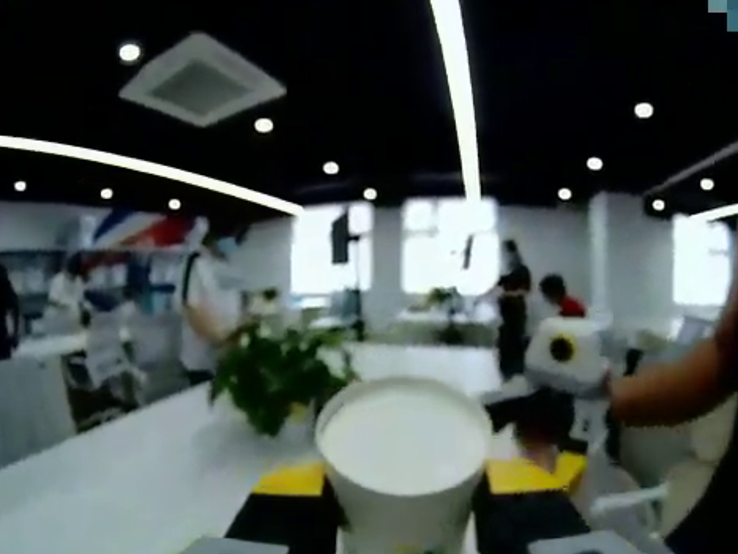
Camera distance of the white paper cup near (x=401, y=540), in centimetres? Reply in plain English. From the lens, the white paper cup near (x=401, y=540) is about 7.2 cm away.
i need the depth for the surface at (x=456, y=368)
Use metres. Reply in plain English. Seen from the camera, the surface at (x=456, y=368) lies at a depth of 1.467 m.
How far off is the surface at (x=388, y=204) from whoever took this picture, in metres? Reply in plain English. The distance between the lens and the surface at (x=388, y=204) is 5.807 m.
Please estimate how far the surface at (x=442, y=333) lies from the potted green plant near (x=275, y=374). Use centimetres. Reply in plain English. The estimated distance from the potted green plant near (x=275, y=374) to the surface at (x=442, y=333) is 278.5 cm.
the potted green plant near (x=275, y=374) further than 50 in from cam No
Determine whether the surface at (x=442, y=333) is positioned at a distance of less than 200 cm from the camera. No
